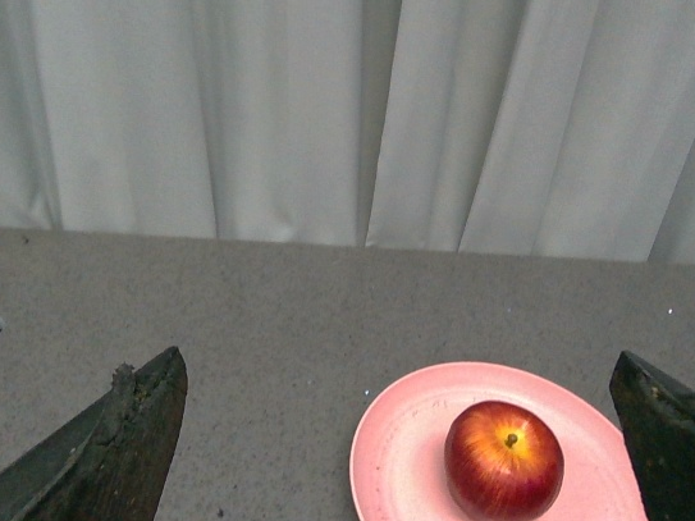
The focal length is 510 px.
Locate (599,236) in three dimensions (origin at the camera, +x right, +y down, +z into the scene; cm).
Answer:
(34.1, -3.3, 68.9)

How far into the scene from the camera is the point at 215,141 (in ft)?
2.097

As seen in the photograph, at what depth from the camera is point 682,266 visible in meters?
0.711

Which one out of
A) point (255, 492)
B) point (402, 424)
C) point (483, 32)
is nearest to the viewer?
point (255, 492)

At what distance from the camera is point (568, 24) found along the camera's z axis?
542 mm

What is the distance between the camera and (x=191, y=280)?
0.610 metres

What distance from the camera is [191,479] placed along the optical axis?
1.268 ft

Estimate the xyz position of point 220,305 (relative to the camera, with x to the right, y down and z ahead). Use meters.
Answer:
(-0.143, 0.051, 0.575)

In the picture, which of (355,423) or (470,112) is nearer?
(355,423)

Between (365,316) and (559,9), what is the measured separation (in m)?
0.382

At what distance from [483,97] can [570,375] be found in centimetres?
32.5

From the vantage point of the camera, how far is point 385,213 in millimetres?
671

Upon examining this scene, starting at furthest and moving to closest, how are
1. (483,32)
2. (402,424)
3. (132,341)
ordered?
(483,32) > (132,341) > (402,424)

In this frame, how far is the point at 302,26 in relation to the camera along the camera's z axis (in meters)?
0.552

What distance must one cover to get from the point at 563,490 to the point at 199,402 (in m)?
0.312

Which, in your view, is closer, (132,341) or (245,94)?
(132,341)

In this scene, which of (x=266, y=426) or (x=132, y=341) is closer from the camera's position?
(x=266, y=426)

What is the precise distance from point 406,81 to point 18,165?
1.645 ft

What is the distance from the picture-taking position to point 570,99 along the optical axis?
1.912 feet

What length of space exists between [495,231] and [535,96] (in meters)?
0.179

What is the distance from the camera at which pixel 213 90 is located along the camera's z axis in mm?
604

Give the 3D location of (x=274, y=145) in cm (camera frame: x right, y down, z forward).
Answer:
(-9.0, -14.2, 63.4)

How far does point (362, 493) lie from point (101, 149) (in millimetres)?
517
